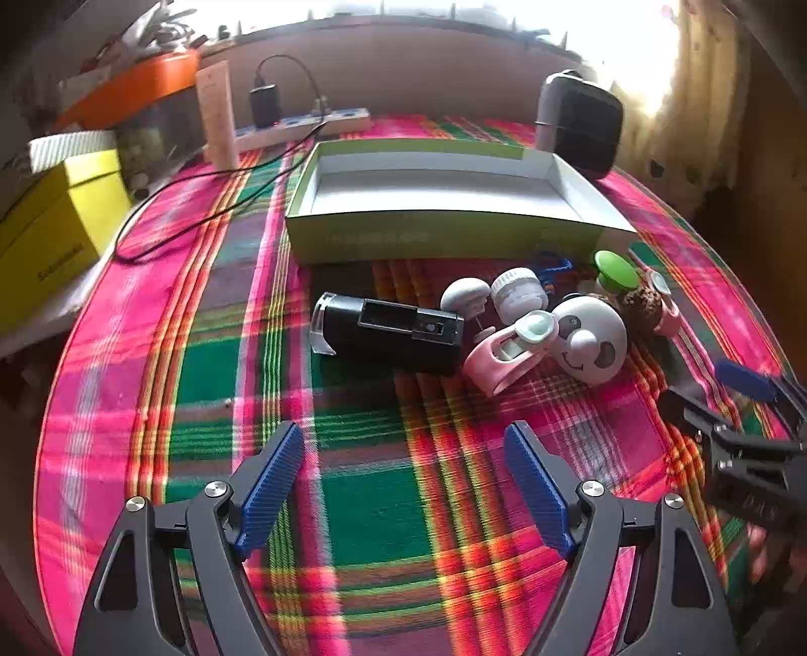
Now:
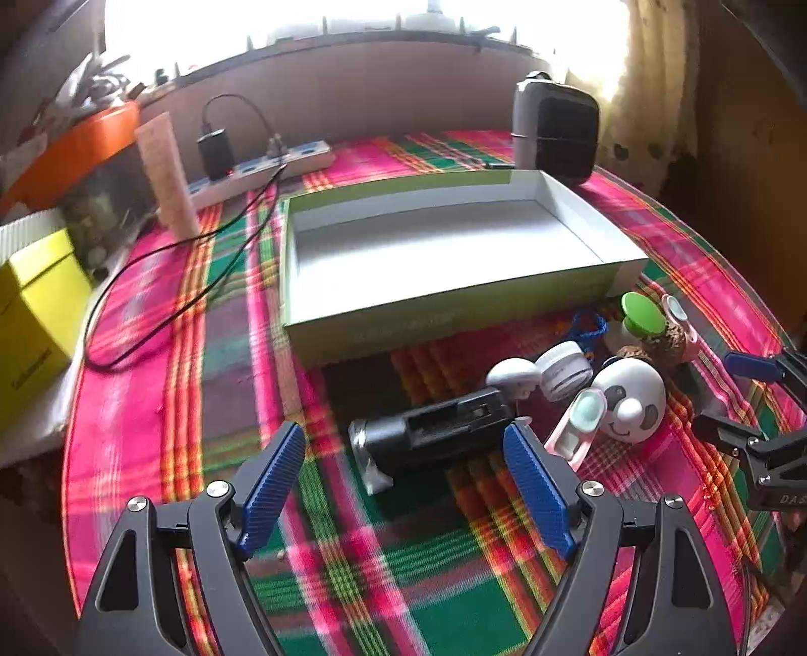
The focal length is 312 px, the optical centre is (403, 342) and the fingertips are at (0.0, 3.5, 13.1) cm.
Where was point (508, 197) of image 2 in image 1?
[520, 173]
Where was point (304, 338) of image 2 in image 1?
[299, 232]
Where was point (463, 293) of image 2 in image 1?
[445, 216]
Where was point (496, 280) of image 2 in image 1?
[477, 211]
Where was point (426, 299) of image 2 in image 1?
[411, 214]
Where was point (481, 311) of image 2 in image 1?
[461, 240]
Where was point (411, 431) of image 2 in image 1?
[366, 314]
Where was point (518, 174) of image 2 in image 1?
[531, 153]
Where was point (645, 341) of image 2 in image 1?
[621, 301]
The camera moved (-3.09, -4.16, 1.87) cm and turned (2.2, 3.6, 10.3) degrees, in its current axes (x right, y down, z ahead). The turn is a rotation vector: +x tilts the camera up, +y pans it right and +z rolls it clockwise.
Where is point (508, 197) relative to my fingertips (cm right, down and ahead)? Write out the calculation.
Match in image 1: (520, 173)
Lens distortion: noticeable, but triangulation still works here
Corrected for the turn = (520, 173) rotated by (-2.2, -3.6, -10.3) degrees = (467, 175)
Parallax in x = 467 - 508 = -41 px
Pixels from centre = 467 - 403 = 64 px
Depth = (focal length · move right - pixels from centre · move ahead) / parallax = (312 · (-3.09) - 64 · 1.87) / (-41) = (-964.08 - 119.68) / (-41) = -1083.76 / (-41) = 26.4 cm
Right of the camera ≈ 10.1 cm
Down from the camera ≈ -14.0 cm
From the fingertips = (right, down, depth) - fingertips = (10.1, -14.0, 26.4) - (0.0, 3.5, 13.1) = (10.1, -17.5, 13.3) cm
Between the fingers? no
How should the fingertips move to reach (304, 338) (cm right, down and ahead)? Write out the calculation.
Match in image 1: (299, 232)
Lens distortion: too large to triangulate
Depth ≈ 13.9 cm
Right of the camera ≈ -4.6 cm
Down from the camera ≈ -0.2 cm
From the fingertips = (right, down, depth) - fingertips = (-4.6, -0.2, 13.9) - (0.0, 3.5, 13.1) = (-4.6, -3.7, 0.8) cm
Between the fingers? no
